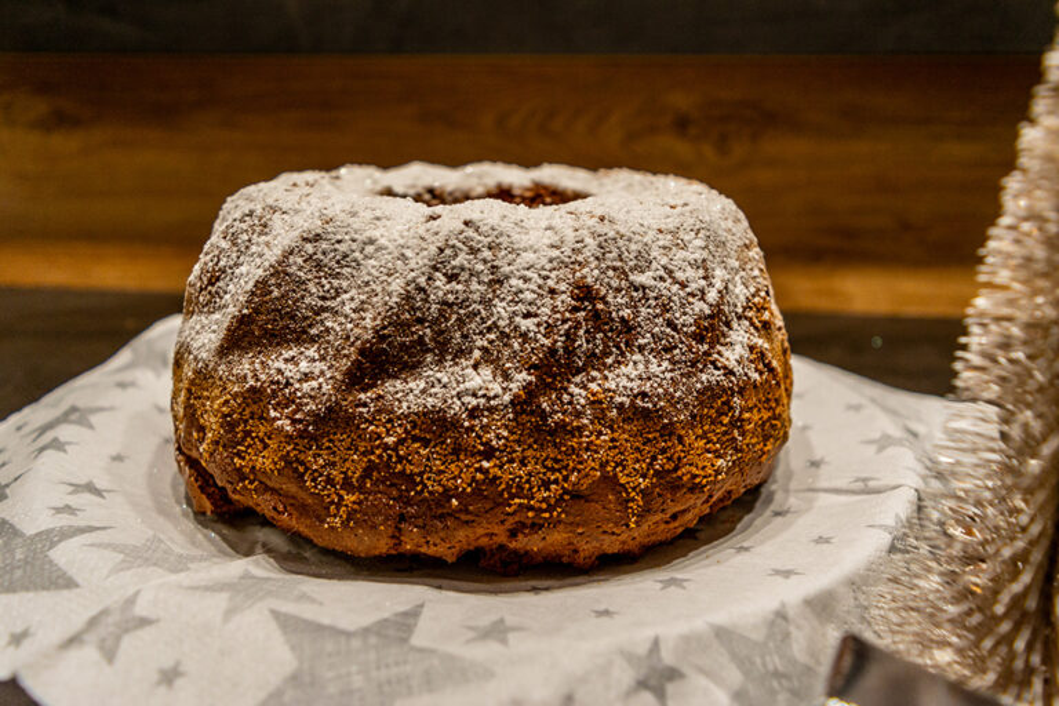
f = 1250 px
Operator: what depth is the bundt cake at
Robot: 17.6 in
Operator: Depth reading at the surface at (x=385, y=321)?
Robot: 17.7 in
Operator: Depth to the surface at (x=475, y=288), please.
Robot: 17.8 in
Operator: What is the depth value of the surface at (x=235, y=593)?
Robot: 16.6 in
